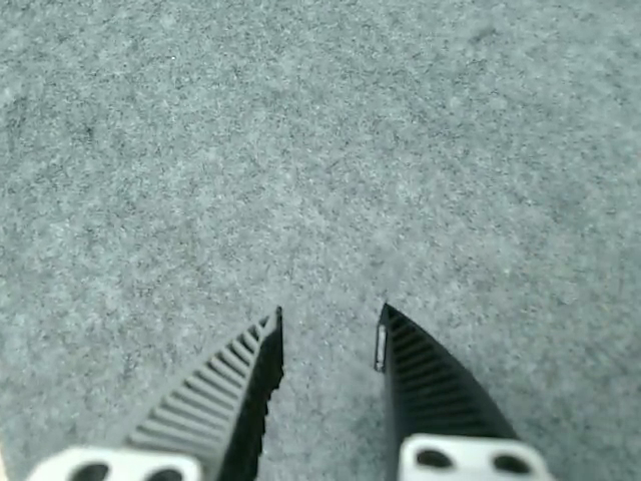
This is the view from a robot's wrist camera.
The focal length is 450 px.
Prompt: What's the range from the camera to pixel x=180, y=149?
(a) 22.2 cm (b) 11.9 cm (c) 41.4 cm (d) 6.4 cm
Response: a

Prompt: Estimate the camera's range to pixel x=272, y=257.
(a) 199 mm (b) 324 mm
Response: a

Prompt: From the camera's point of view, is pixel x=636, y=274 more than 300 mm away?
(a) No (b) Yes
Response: a

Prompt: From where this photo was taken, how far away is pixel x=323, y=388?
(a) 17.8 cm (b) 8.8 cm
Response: a

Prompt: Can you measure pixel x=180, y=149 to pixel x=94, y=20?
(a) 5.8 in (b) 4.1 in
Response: b

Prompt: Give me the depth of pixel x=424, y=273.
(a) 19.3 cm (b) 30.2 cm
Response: a

